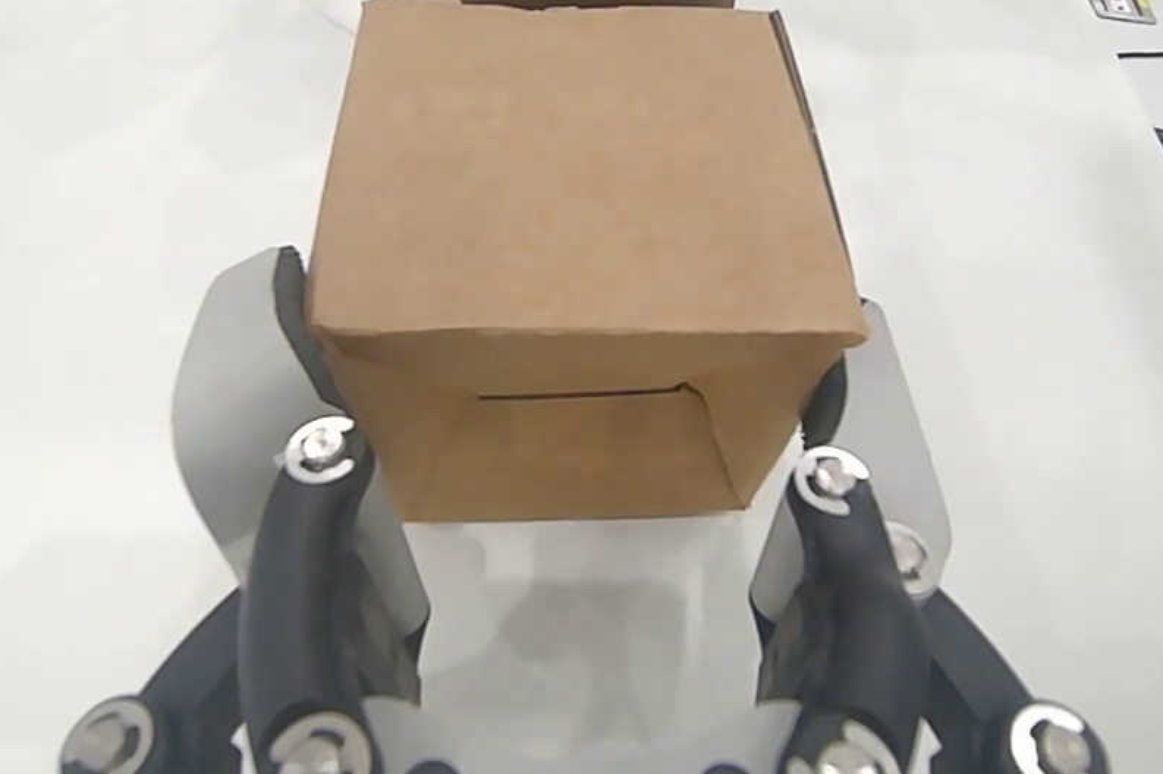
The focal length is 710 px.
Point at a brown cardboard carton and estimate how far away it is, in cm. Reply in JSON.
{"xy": [585, 289], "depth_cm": 9.9}
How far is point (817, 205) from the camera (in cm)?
11.0
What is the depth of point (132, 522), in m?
0.158
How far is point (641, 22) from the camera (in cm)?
13.3
